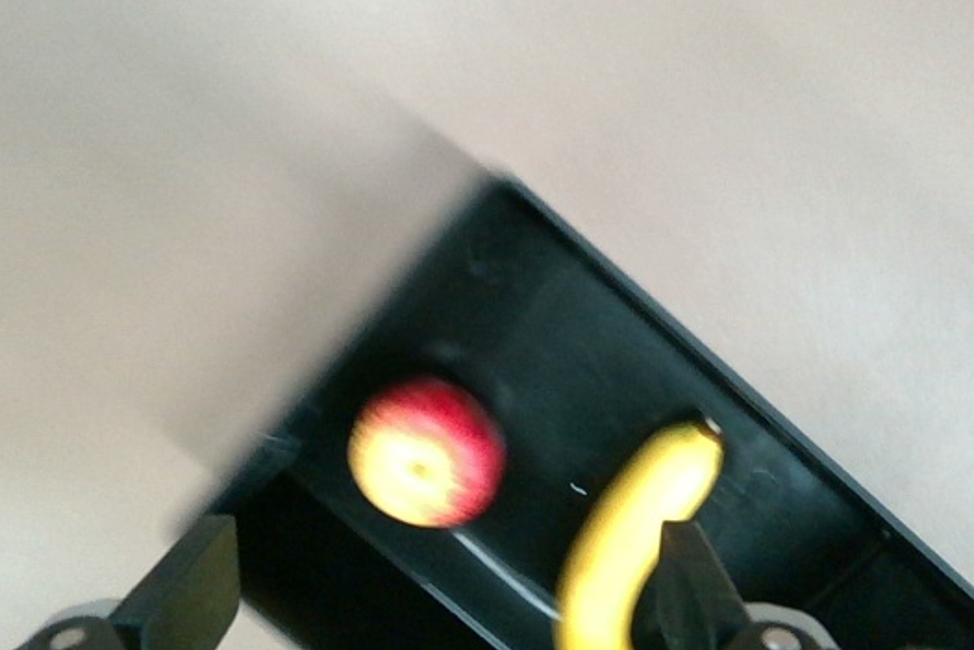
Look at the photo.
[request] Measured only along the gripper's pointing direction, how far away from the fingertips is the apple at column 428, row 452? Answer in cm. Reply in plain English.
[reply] In the pointing direction, the distance still to close between the jaws and the apple at column 428, row 452 is 19.5 centimeters.
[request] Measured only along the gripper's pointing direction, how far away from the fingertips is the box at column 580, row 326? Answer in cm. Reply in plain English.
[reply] In the pointing direction, the distance still to close between the jaws and the box at column 580, row 326 is 24.7 centimeters.
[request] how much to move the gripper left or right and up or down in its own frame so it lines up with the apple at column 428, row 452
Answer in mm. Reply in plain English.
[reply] The alignment correction needed for the apple at column 428, row 452 in the end effector's frame is 22 millimeters to the left and 38 millimeters down.
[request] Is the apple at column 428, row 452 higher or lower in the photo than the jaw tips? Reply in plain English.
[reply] In the photo, the apple at column 428, row 452 appears higher than the jaw tips.
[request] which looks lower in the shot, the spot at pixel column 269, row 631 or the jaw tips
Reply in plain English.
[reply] In the shot, the spot at pixel column 269, row 631 appears lower than the jaw tips.
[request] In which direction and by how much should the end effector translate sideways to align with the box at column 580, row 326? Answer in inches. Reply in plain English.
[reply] Compared with the fingertips, the box at column 580, row 326 sits off to the side by 2.3 inches to the right.
